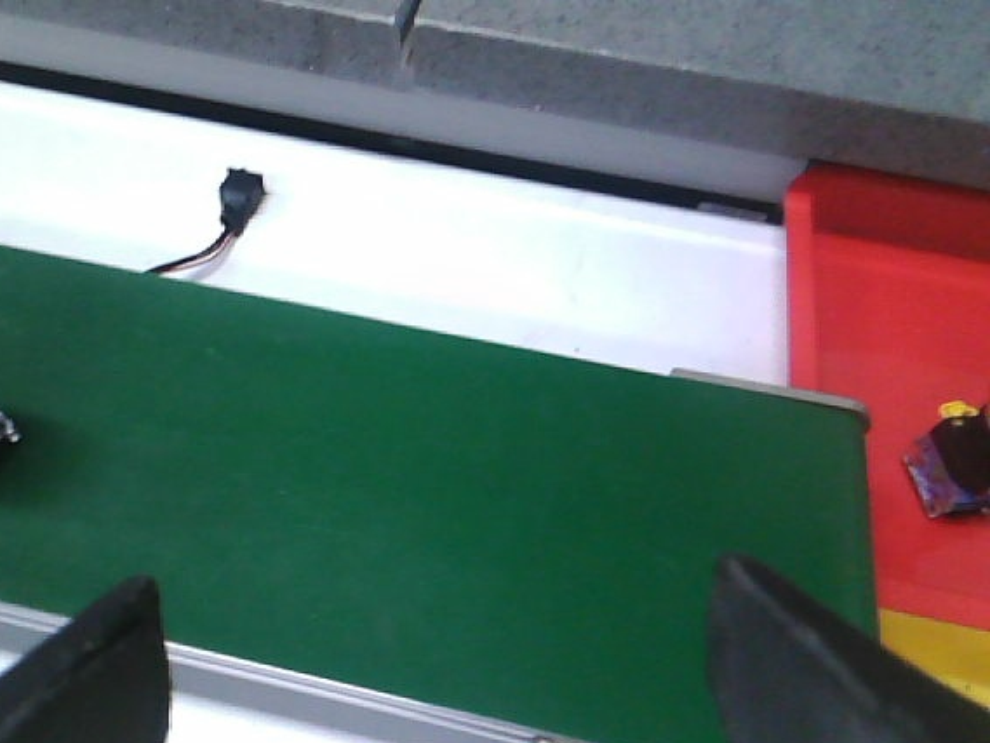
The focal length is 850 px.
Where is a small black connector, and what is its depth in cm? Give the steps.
Pixel: (242, 190)
Edges: (220, 190), (256, 210)
Apparent size = sqrt((256 - 220)**2 + (210 - 190)**2) = 41 px
Physical size ~ 2.2 cm
Depth = focal length * physical size / apparent size = 850 * 2.2 / 41 = 45.6 cm
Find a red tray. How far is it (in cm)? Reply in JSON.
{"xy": [888, 251], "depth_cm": 47.4}
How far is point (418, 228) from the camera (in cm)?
47.7
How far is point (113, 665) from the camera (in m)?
0.095
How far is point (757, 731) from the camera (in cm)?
10.1
